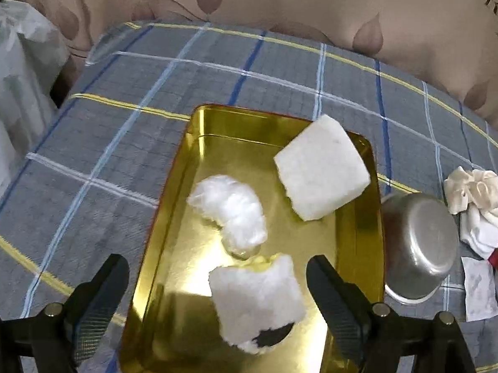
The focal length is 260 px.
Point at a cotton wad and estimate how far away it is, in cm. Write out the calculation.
Position in the image: (231, 213)
Edges: (216, 224), (255, 192)
Apparent span = sqrt((255 - 216)^2 + (224 - 192)^2) = 50 px
Real span: about 3.9 cm
Depth = focal length * real span / apparent span = 260 * 3.9 / 50 = 20.3 cm
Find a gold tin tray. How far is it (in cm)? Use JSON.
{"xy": [362, 251], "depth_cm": 19.0}
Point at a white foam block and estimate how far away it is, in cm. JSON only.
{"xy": [322, 174], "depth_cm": 20.2}
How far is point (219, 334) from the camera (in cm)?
17.6
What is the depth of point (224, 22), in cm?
40.0
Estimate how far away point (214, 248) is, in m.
0.21
